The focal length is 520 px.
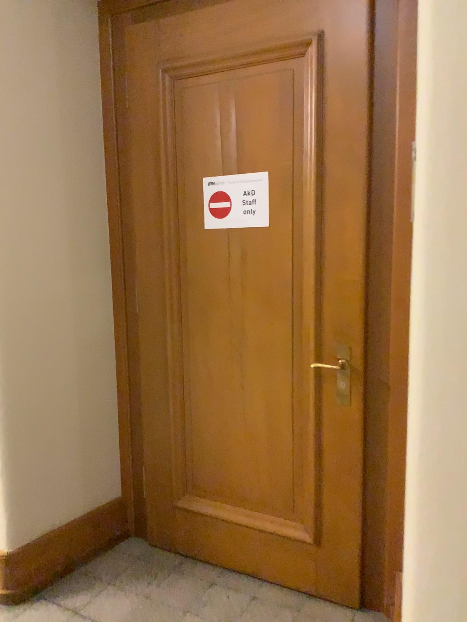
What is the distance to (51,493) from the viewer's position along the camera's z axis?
2.29 meters

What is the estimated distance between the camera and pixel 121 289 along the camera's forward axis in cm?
244

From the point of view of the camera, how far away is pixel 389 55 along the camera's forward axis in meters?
1.76

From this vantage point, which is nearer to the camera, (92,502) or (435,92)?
(435,92)

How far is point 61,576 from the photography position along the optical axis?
2.29 m

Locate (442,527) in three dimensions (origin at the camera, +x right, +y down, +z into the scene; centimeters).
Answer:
(53, 56, 130)

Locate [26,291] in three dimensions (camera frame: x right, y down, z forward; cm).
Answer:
(-84, -5, 211)

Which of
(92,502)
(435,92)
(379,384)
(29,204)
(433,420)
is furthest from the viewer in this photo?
(92,502)

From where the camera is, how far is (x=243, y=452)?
2.23 meters

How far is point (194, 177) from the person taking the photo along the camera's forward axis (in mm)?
2166

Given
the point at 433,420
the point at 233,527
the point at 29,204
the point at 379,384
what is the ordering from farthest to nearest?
the point at 233,527, the point at 29,204, the point at 379,384, the point at 433,420

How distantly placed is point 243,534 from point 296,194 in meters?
1.48

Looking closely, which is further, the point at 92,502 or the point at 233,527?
the point at 92,502

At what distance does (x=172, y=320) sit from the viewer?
7.52 ft

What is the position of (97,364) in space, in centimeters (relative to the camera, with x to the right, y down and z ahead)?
(-64, 29, 244)

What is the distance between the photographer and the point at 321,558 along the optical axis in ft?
6.95

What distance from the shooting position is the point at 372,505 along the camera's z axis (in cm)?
201

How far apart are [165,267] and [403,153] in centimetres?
107

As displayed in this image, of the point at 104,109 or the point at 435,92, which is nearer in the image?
the point at 435,92

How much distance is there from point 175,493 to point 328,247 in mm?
1361

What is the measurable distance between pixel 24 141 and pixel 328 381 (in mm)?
1536

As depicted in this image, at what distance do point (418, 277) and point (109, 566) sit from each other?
1.96 metres

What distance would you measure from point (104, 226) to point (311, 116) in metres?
1.07
